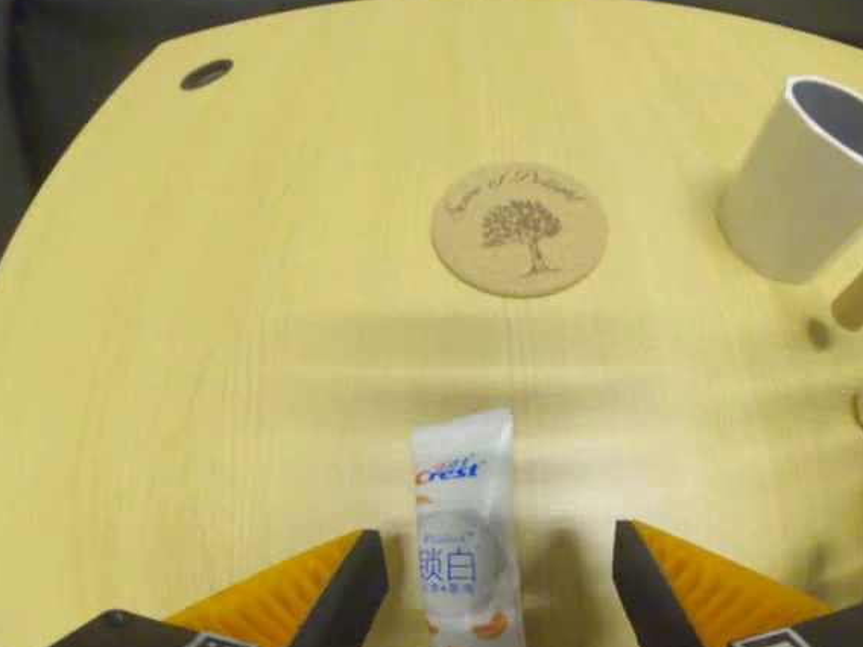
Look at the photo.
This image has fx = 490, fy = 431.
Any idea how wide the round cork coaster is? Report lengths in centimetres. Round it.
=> about 10 centimetres
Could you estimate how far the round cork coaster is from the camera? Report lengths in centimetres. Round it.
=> about 27 centimetres
